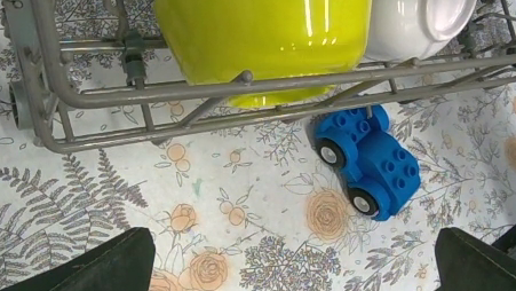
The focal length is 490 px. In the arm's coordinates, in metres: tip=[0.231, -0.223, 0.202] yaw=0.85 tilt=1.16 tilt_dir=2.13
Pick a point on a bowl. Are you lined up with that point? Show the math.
Bowl: at (243, 24)
Where the gripper would land, going straight down: (136, 251)
Gap right in the image ≈ 0.004 m
Gap up in the image ≈ 0.091 m
Image right, in the arm's axes = (cos(yaw), sin(yaw)) = (cos(0.85), sin(0.85)) = (0.660, 0.751)
Image up, in the arm's axes = (-sin(yaw), cos(yaw)) = (-0.751, 0.660)
Move = gap right × image right + gap up × image up = 0.004 × (0.660, 0.751) + 0.091 × (-0.751, 0.660) = (-0.066, 0.063) m
Target = tip + move = (0.231, -0.223) + (-0.066, 0.063) = (0.165, -0.160) m
Length of the move = √((-0.066)² + 0.063²) = 0.091 m
Lined up (within 0.02 m)? 0.091 ≥ 0.02, so no
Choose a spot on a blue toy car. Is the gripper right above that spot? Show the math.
Blue toy car: at (357, 148)
Where the gripper would land, going straight down: (136, 251)
Gap right in the image ≈ 0.156 m
Gap up in the image ≈ 0.081 m
Image right, in the arm's axes = (cos(yaw), sin(yaw)) = (cos(0.85), sin(0.85)) = (0.660, 0.751)
Image up, in the arm's axes = (-sin(yaw), cos(yaw)) = (-0.751, 0.660)
Move = gap right × image right + gap up × image up = 0.156 × (0.660, 0.751) + 0.081 × (-0.751, 0.660) = (0.042, 0.171) m
Target = tip + move = (0.231, -0.223) + (0.042, 0.171) = (0.273, -0.052) m
Length of the move = √(0.042² + 0.171²) = 0.176 m
Lined up (within 0.02 m)? 0.176 ≥ 0.02, so no
